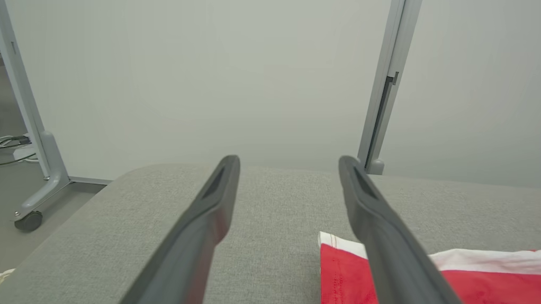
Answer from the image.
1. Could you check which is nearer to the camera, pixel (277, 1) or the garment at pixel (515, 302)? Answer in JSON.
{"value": "garment at pixel (515, 302)"}
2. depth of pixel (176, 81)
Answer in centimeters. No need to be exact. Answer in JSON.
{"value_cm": 76}
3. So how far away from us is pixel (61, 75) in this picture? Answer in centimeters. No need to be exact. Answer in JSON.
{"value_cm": 81}
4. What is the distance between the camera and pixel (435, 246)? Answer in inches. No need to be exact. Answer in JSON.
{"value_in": 12}
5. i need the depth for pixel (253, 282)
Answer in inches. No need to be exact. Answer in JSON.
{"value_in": 11}
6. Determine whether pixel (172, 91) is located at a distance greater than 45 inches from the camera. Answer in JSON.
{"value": false}
